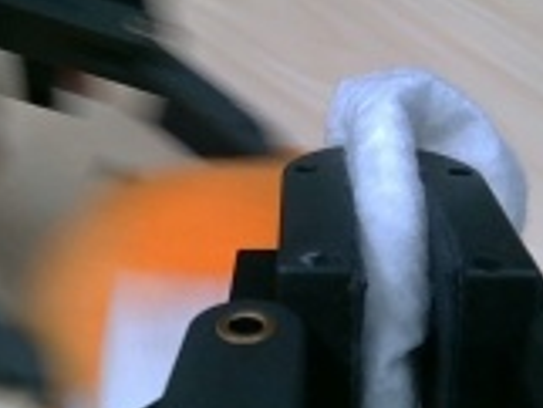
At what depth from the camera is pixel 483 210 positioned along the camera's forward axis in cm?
8.5

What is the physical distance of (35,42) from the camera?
0.171 m

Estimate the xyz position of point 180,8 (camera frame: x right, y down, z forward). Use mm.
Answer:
(-44, -97, 358)

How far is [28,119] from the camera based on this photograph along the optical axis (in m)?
0.327

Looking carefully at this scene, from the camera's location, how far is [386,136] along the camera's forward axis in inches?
3.75

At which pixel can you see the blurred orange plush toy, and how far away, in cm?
(170, 241), 12.0 cm

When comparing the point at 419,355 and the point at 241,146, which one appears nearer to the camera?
the point at 419,355

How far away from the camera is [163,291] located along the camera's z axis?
115mm

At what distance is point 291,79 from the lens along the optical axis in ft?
1.040

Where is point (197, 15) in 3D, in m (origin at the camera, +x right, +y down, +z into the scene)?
(-0.036, -0.092, 0.354)

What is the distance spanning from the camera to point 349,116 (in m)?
0.109

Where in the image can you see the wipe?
(399, 193)

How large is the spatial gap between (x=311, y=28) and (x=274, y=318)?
0.281m

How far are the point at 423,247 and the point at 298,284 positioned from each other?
0.020 metres

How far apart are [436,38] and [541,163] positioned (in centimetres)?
8.1

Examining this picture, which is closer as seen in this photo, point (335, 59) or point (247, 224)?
point (247, 224)

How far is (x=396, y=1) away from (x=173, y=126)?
192mm

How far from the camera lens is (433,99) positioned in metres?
0.113

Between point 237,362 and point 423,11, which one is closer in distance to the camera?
point 237,362
